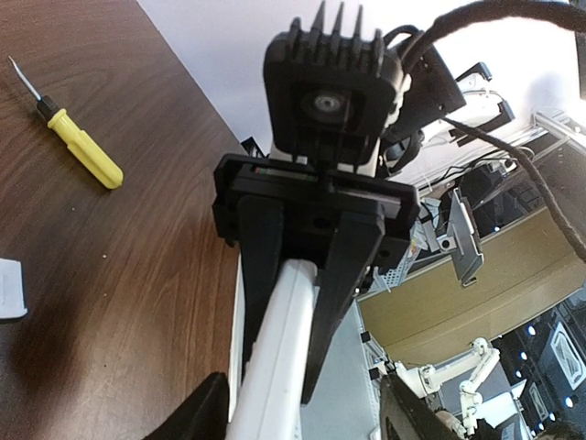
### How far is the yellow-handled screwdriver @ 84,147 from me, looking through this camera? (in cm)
About 19.4 centimetres

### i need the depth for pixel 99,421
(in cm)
About 13.0 centimetres

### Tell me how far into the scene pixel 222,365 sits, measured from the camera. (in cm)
About 26.3 centimetres

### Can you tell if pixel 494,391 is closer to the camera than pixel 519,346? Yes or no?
Yes

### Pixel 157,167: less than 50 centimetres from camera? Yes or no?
Yes

